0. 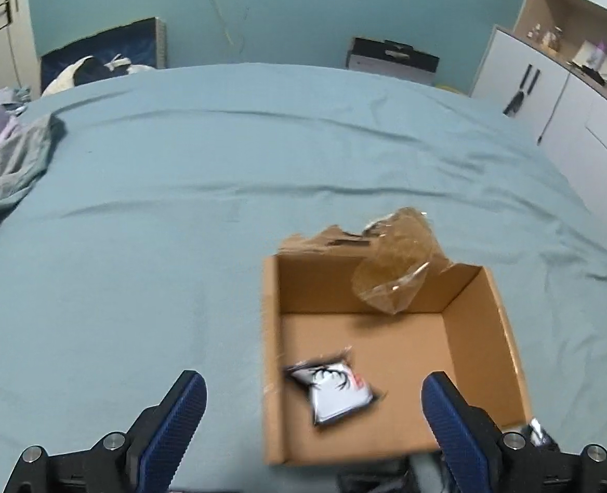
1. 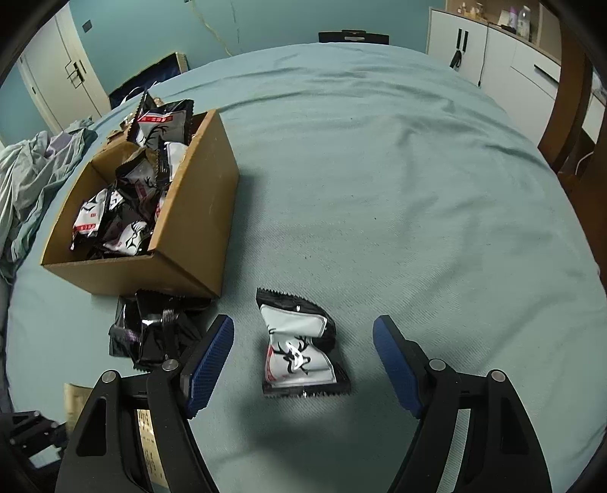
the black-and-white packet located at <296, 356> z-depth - 10.7 cm
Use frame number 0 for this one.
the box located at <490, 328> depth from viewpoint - 21.5 cm
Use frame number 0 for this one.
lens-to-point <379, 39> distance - 130.9 cm
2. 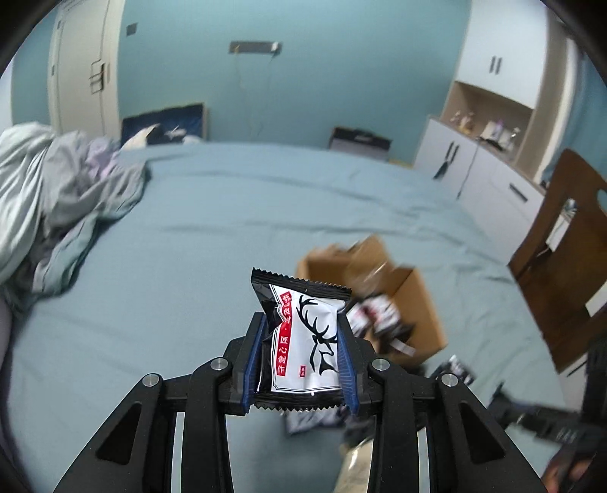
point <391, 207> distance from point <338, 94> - 124.5 cm
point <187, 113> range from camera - 123.0 cm
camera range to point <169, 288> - 31.7 cm
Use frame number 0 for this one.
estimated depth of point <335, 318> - 27.5 cm
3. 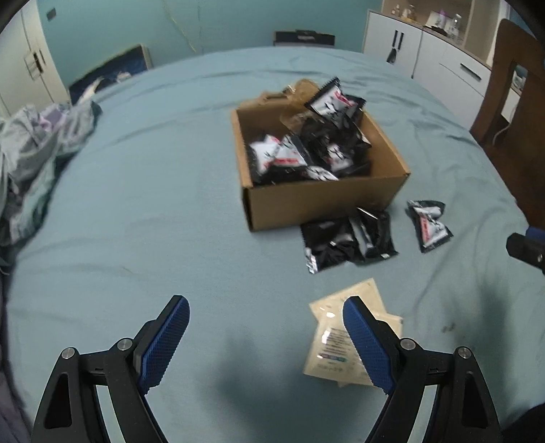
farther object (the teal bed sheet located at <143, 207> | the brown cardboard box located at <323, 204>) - the teal bed sheet
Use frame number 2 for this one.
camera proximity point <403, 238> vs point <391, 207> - point <403, 238>
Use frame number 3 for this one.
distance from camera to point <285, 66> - 51.7 cm
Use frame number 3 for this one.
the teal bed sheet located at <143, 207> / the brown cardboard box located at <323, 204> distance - 23.3 cm
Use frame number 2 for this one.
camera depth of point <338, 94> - 132.4 cm
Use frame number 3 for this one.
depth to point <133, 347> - 6.1 cm
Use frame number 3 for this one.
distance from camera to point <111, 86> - 57.7 cm
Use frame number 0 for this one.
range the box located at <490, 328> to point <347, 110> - 45.0 cm
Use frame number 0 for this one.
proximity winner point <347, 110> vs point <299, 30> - point <347, 110>
